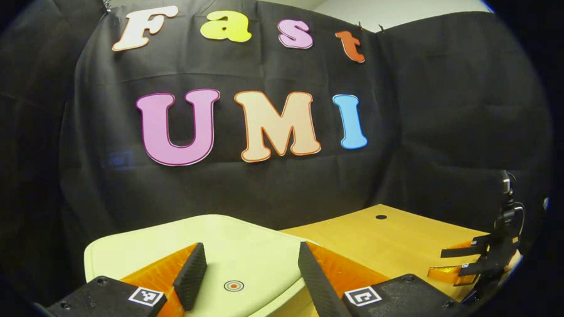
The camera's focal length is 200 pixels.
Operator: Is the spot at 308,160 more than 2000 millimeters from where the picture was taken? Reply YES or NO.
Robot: NO
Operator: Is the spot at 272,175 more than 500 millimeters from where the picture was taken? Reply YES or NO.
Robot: YES
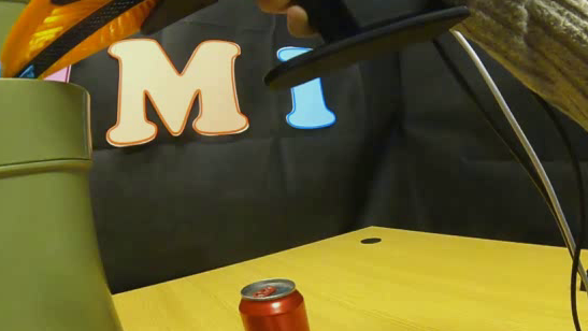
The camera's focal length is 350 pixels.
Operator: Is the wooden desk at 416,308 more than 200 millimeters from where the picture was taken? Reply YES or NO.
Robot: YES
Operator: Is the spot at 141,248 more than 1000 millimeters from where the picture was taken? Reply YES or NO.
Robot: NO
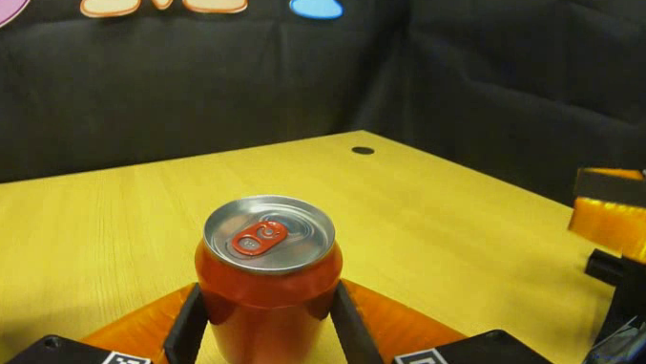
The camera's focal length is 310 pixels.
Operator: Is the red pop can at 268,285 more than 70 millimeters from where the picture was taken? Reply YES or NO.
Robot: YES
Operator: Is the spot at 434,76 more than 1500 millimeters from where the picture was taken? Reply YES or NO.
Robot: NO
